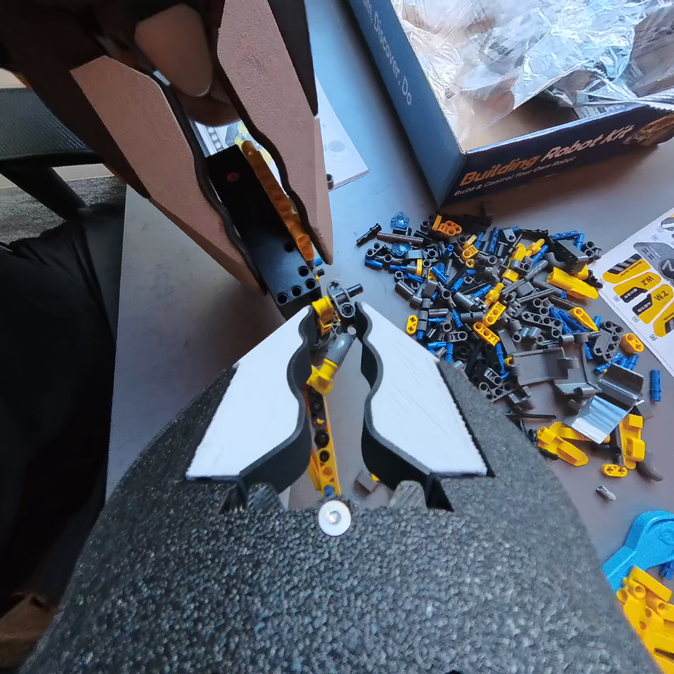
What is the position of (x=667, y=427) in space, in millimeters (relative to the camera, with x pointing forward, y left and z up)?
(213, -249, -68)

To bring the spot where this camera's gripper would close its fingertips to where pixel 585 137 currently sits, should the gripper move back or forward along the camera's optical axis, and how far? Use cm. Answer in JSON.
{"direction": "forward", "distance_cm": 5.8}

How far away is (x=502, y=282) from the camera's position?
0.764 ft

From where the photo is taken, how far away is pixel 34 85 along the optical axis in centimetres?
9.5

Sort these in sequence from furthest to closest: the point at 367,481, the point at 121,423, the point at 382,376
the point at 121,423
the point at 367,481
the point at 382,376

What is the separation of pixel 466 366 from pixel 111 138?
0.793 ft

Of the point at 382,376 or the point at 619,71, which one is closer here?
the point at 382,376

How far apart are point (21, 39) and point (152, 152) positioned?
0.137 ft

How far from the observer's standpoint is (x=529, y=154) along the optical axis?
20.9 centimetres

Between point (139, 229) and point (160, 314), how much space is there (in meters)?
0.09

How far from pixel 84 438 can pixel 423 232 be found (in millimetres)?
390

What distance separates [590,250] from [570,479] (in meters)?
0.18

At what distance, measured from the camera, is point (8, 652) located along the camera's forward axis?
29.80 inches

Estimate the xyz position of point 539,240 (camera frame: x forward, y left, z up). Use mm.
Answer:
(240, -172, 82)

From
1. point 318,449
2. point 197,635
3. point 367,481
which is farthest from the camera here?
point 367,481

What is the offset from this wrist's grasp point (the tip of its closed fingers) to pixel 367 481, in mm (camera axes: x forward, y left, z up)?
(53, -22, -119)

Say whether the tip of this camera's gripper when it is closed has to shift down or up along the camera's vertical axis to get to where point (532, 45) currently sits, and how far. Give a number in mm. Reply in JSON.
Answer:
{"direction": "up", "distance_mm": 231}

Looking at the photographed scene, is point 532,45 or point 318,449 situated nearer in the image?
point 318,449

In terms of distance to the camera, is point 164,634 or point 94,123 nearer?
point 164,634

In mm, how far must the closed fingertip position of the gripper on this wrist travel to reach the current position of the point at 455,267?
145

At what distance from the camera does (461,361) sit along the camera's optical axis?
225 mm

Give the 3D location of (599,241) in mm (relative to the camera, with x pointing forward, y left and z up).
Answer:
(244, -226, 82)

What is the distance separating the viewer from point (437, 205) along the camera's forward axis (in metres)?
0.26

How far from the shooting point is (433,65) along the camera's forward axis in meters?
0.27

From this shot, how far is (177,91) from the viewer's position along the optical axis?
134 millimetres

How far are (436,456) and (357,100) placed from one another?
0.34 meters

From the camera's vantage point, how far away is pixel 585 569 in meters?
0.05
